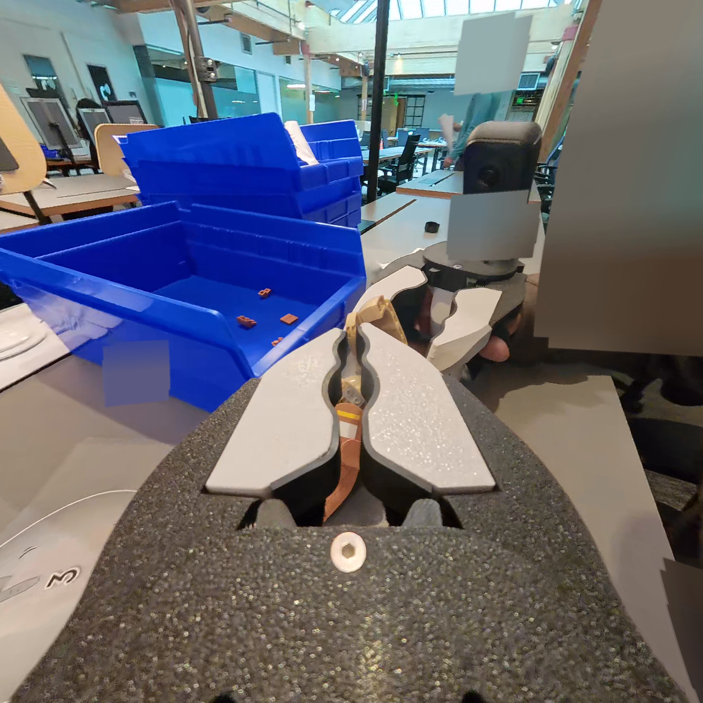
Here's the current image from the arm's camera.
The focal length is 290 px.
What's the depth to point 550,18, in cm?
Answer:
It's 450.1 cm away.
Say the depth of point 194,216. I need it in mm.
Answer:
Close to 404 mm.
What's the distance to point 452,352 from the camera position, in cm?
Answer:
About 16.5 cm.
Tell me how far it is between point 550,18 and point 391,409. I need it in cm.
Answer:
My estimate is 740.0 cm.
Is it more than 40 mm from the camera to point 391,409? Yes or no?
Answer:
yes
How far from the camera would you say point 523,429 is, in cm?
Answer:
It's 27.4 cm away.
